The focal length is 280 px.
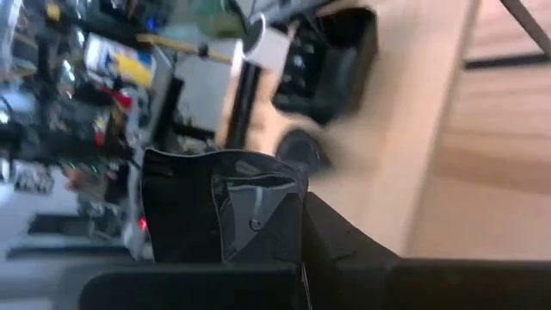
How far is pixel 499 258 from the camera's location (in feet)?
0.813

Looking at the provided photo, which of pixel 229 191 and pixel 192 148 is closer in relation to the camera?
pixel 229 191

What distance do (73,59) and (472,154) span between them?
47.27 inches

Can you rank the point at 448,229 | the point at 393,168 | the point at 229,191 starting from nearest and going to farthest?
the point at 229,191 → the point at 393,168 → the point at 448,229

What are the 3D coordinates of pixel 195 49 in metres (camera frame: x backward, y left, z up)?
(-1.224, 0.338, 0.471)

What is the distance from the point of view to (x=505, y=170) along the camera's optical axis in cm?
25.6

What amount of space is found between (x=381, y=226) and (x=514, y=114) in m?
0.190

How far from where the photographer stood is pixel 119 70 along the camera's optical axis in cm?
96.6

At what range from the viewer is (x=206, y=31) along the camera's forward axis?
50.3 cm

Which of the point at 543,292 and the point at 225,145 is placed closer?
the point at 543,292

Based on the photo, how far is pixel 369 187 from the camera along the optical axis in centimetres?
20.0

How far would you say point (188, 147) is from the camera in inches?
61.94

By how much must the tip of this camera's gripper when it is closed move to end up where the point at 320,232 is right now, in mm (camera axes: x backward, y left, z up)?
(36, -2, -2)

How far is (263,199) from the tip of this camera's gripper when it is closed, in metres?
0.027

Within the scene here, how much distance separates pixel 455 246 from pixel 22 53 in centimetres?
133.7

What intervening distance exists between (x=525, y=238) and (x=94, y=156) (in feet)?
2.731

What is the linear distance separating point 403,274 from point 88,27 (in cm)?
129.0

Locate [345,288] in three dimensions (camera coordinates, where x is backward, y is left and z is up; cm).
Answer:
(-5.7, -1.5, -2.7)

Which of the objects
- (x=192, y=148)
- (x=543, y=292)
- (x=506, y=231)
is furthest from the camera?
(x=192, y=148)

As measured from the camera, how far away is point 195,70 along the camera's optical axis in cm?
373.4

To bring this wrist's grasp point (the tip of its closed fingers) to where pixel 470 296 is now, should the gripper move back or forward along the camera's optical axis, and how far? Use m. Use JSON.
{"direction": "back", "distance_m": 0.074}

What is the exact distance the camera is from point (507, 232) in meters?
0.248

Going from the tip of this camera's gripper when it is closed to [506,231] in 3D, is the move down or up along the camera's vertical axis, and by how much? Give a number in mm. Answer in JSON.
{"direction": "down", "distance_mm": 48}

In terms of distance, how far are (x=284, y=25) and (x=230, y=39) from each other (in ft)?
0.901

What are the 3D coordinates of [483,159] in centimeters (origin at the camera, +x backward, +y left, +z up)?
(-27.0, -20.6, -0.3)

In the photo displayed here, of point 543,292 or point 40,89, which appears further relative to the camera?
point 40,89

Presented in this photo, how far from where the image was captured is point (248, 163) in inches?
5.32
